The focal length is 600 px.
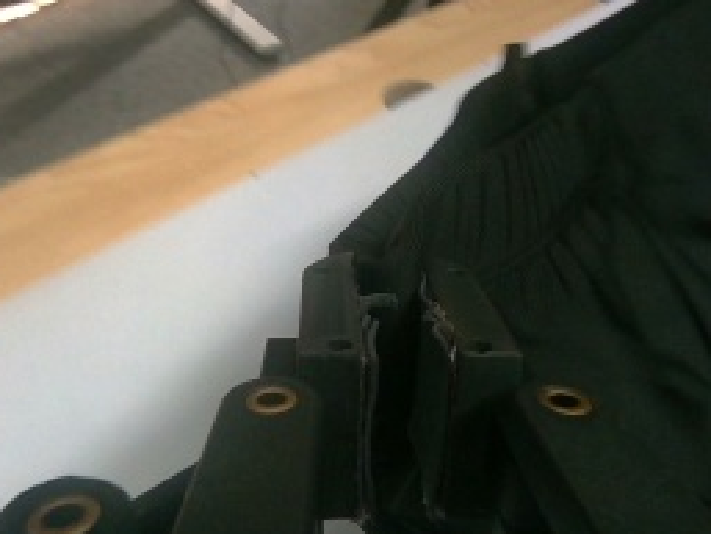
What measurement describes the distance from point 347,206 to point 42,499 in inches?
10.94

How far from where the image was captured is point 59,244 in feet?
1.046

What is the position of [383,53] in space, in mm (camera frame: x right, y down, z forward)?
(21, -164, 470)

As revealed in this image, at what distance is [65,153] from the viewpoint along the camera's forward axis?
1.278m

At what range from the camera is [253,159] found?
14.91 inches

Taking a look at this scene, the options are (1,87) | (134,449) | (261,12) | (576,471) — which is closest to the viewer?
(576,471)

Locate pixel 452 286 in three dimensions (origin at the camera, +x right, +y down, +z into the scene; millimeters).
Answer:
(16, 3, 99)

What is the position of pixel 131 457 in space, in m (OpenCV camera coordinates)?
(-0.087, 0.074, 0.225)

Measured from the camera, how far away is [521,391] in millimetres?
75

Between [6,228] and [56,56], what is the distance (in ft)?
4.571

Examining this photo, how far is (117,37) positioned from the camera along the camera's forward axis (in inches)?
61.84

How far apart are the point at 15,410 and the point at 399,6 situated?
1.433 metres

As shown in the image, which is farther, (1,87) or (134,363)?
(1,87)

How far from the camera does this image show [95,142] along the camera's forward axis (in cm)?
131.1

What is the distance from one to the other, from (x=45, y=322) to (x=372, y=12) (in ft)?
5.390

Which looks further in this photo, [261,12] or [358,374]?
[261,12]

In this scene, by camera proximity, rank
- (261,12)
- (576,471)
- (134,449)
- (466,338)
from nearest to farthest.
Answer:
(576,471) → (466,338) → (134,449) → (261,12)

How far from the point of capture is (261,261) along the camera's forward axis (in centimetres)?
29.6

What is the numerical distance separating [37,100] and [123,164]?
1.223 meters

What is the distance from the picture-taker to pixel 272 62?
1.549 m

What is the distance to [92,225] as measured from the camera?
33.0 cm

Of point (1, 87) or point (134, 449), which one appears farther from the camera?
point (1, 87)

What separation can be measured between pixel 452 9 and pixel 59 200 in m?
0.364
